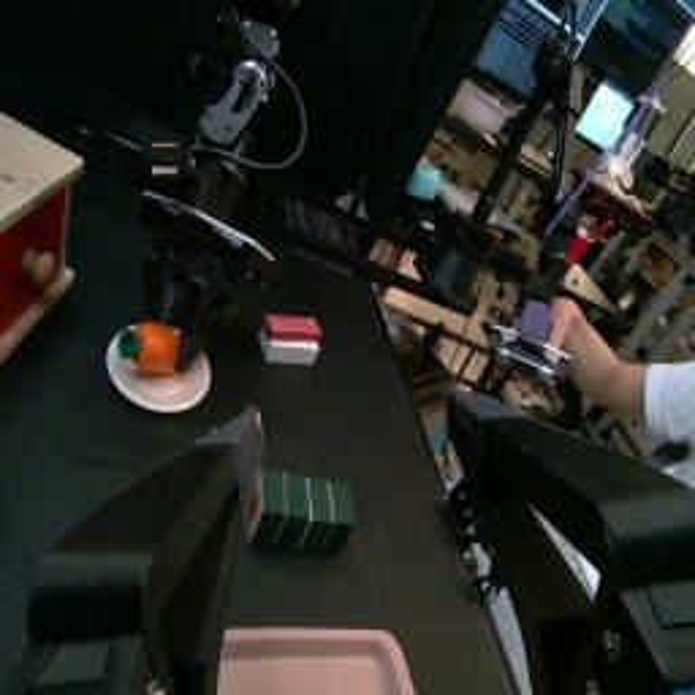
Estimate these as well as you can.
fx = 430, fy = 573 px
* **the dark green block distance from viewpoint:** 36.6 centimeters
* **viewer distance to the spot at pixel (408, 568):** 43.0 centimeters
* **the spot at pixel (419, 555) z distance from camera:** 44.7 centimeters
